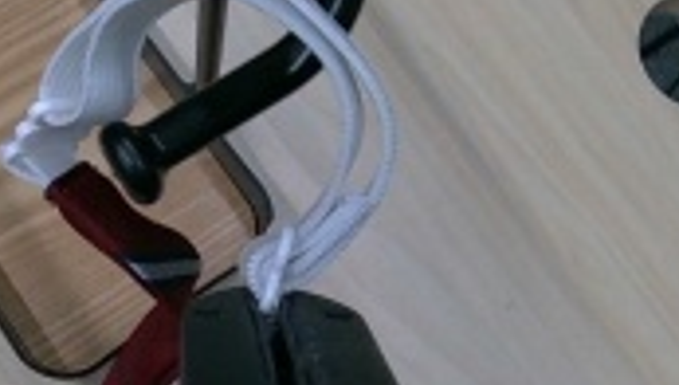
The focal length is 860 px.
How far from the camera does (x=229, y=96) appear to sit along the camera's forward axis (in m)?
0.103

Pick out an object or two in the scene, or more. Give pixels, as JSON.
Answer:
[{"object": "dark red striped tie", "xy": [147, 363]}]

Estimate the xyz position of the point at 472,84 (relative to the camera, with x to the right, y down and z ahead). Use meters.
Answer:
(0.050, -0.041, 0.357)

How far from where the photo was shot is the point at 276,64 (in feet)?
0.340

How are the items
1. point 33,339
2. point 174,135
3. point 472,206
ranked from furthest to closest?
point 472,206 > point 33,339 > point 174,135

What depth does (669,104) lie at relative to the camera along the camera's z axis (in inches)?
14.75

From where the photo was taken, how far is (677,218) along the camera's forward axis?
0.364 meters

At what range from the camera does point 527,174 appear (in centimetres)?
35.3

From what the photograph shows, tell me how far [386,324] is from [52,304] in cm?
12.4

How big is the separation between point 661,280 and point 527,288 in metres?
0.054

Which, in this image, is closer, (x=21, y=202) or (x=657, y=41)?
(x=21, y=202)

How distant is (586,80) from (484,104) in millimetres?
44

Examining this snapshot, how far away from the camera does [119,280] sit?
0.293 metres

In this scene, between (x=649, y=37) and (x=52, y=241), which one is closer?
(x=52, y=241)

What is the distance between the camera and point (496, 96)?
14.09 inches

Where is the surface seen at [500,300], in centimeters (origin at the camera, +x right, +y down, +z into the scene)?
(5.9, 4.2, 33.8)

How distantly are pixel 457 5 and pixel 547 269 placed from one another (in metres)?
0.110

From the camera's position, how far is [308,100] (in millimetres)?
338
